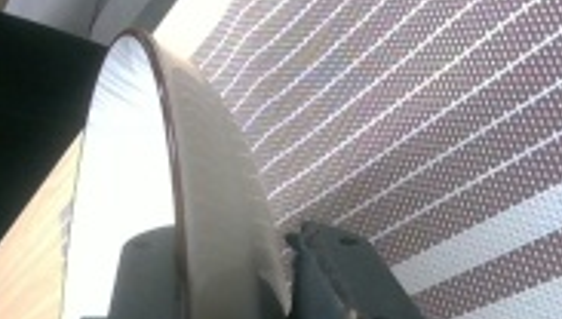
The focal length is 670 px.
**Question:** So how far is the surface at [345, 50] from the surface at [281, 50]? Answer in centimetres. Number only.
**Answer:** 3.9

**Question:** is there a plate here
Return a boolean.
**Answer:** true

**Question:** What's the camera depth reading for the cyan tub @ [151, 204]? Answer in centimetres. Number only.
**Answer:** cyan tub not found

